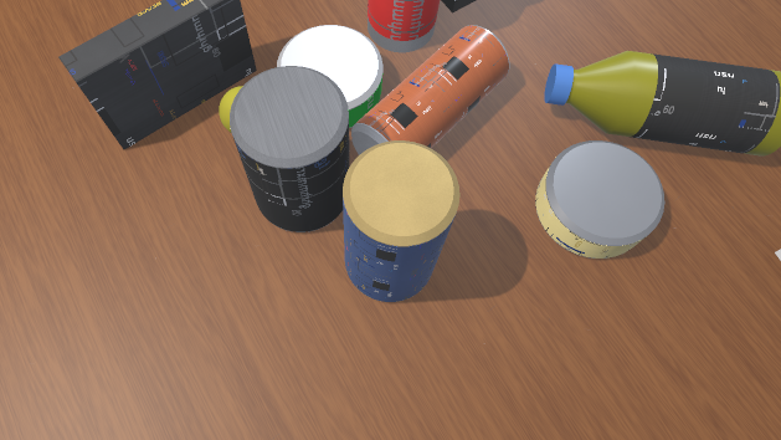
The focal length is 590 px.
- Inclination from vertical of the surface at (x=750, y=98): 68 degrees
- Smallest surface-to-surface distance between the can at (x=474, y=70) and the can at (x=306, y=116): 1.3cm
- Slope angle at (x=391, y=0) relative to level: 90 degrees
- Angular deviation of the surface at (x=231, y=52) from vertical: 0 degrees
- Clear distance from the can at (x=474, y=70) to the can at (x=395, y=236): 2.7cm
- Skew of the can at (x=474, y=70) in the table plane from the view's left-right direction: 47 degrees
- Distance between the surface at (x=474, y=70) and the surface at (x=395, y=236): 19.3cm
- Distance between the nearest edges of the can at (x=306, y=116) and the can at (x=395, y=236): 1.9cm
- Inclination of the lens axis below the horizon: 66 degrees
